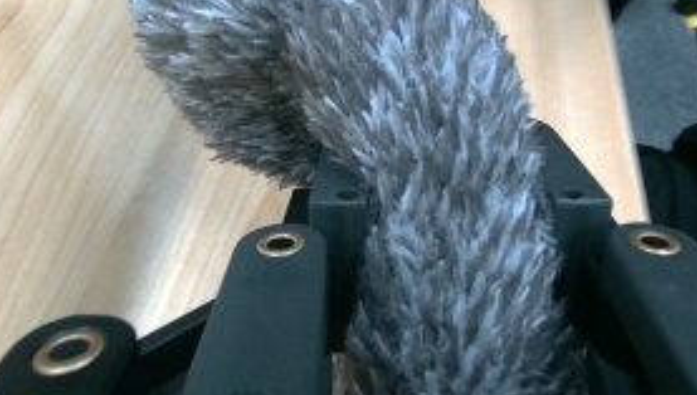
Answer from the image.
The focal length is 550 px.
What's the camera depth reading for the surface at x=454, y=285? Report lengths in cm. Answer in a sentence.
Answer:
Looking through the camera, the surface at x=454, y=285 is about 7.5cm away.
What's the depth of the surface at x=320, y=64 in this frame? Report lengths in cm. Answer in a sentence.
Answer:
From where the picture was taken, the surface at x=320, y=64 is about 9.1cm away.
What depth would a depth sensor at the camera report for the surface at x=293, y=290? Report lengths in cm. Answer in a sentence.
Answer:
The surface at x=293, y=290 sits 6.7cm from the camera.
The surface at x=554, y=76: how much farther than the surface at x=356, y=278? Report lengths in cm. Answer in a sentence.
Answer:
The distance from the camera to the surface at x=554, y=76 minus the distance to the surface at x=356, y=278 comes out to 12.5cm.
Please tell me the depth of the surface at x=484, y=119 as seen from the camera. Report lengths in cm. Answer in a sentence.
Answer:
Seen from the camera, the surface at x=484, y=119 lies at a depth of 8.1cm.
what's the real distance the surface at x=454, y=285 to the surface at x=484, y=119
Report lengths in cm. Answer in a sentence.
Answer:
distance from the surface at x=454, y=285 to the surface at x=484, y=119 is roughly 2.5cm
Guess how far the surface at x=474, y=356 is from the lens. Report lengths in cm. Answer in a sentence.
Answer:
The distance between the lens and the surface at x=474, y=356 is 7.3cm.
